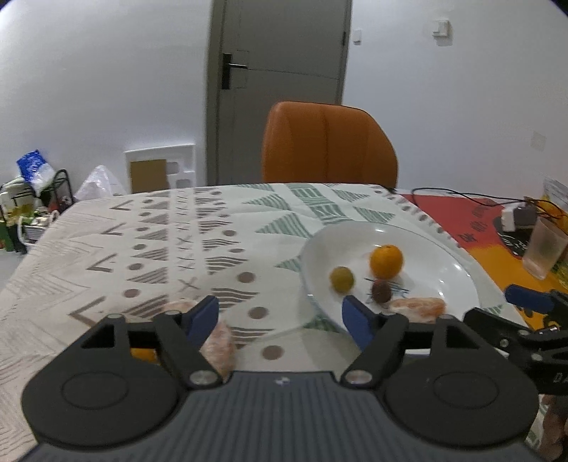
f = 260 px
Prompt: What gripper opening do I need for the yellow-green fruit @ (x=341, y=279)? Use a full sentence.
Response: The yellow-green fruit @ (x=341, y=279) is roughly 2.9 cm across.

Prompt: What's the depth to the white plate? Use a full sentence.
Response: The camera sees the white plate at a depth of 26.7 cm.

Prompt: Determine the distance from the orange chair @ (x=328, y=141) to the white plate @ (x=458, y=273). Use a full sentence.
Response: Going straight from the orange chair to the white plate covers 62.8 cm.

